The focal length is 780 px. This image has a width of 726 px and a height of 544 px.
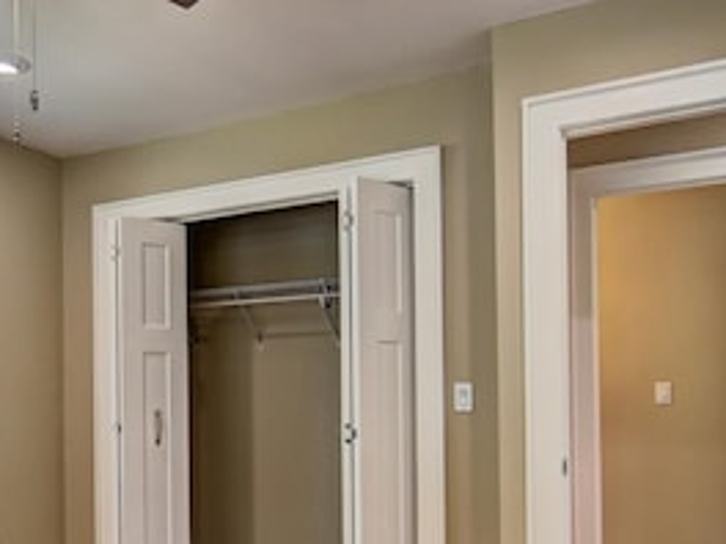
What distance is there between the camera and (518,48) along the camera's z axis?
121 inches

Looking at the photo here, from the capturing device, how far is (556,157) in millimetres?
2979

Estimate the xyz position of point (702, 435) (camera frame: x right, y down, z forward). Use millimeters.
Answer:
(1716, 905, 4618)

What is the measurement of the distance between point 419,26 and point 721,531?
3.16 metres

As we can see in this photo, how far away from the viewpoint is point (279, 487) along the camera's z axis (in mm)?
4227

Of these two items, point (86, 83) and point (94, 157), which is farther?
point (94, 157)

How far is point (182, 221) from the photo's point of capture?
13.0 ft

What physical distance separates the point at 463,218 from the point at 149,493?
6.23 feet

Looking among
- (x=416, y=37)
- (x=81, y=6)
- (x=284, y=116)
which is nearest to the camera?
(x=81, y=6)

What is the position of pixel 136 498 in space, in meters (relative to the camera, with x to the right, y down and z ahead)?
(-1.09, 1.09, 3.52)

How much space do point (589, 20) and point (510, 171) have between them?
1.72 ft

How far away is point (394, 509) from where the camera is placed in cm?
325

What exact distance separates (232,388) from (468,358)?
64.0 inches

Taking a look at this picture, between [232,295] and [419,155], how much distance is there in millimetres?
1394

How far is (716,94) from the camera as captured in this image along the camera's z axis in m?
2.84

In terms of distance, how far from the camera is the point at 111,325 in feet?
12.0

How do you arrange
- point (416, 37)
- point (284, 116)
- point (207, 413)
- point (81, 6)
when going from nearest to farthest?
point (81, 6), point (416, 37), point (284, 116), point (207, 413)

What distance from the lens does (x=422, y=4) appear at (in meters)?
2.89

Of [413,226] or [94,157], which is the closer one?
[413,226]

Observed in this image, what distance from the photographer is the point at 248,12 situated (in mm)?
2794

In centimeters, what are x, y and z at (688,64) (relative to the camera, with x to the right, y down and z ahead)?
(95, -61, 289)

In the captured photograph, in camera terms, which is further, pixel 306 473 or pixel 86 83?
pixel 306 473

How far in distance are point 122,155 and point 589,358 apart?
8.07 ft
